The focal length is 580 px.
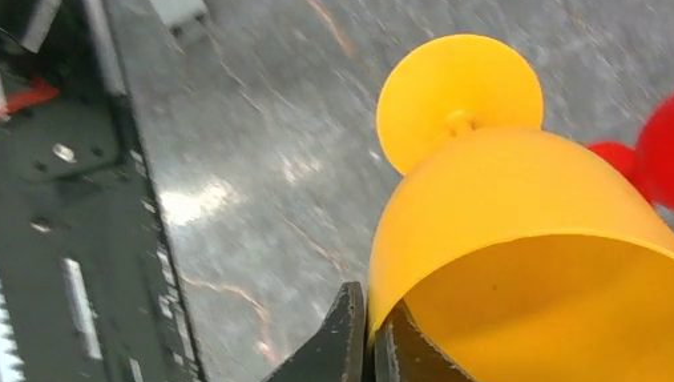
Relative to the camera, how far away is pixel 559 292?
15.8cm

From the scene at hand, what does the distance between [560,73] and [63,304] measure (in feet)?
1.33

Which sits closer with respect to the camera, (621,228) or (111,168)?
(621,228)

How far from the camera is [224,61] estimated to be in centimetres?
44.3

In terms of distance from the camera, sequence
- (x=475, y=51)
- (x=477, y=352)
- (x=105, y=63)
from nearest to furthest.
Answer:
1. (x=477, y=352)
2. (x=475, y=51)
3. (x=105, y=63)

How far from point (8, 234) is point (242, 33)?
0.720 feet

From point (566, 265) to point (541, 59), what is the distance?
0.33m

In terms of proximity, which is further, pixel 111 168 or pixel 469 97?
pixel 111 168

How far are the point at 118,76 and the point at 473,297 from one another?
0.36m

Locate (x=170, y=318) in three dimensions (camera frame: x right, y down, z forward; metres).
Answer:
(-0.116, 0.090, 0.409)

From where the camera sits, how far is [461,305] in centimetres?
16.5

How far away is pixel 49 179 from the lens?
41.6cm

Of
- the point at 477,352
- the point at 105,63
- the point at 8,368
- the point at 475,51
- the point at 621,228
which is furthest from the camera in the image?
the point at 105,63

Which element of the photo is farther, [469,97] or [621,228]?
[469,97]

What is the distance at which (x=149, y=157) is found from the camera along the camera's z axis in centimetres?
43.0

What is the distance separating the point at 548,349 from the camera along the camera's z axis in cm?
15.6

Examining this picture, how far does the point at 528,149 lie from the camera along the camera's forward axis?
125mm

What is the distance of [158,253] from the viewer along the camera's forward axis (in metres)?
0.41

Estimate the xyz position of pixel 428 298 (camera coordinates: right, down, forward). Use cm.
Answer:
(2.7, 3.1, 16.4)

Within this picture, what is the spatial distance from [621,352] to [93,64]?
0.40 meters

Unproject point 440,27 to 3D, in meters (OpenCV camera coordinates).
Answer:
(0.082, -0.126, 0.450)

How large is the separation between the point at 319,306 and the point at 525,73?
23.5cm

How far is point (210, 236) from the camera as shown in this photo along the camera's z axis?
16.58 inches
